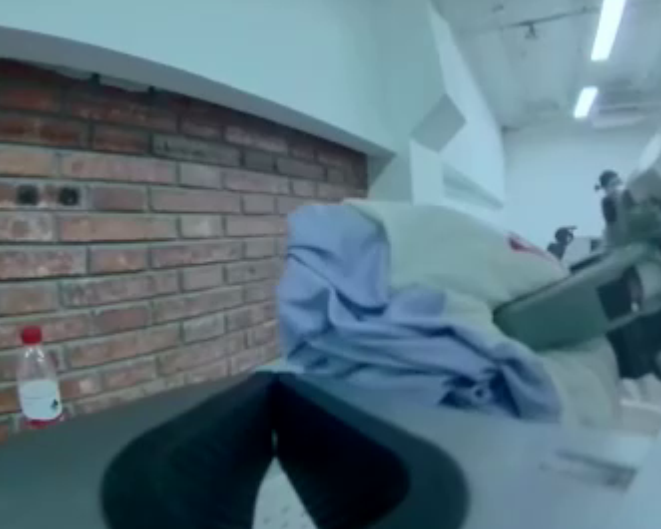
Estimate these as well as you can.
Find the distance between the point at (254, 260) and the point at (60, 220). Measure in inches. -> I'd say 18.4 inches.
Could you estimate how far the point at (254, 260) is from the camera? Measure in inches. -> 30.3 inches from the camera.
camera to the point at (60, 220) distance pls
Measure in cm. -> Roughly 38.5 centimetres from the viewpoint.
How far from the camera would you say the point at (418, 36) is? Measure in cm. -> Maybe 100.7 centimetres.
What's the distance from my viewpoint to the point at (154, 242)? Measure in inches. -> That's 21.3 inches.
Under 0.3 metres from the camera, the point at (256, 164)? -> no
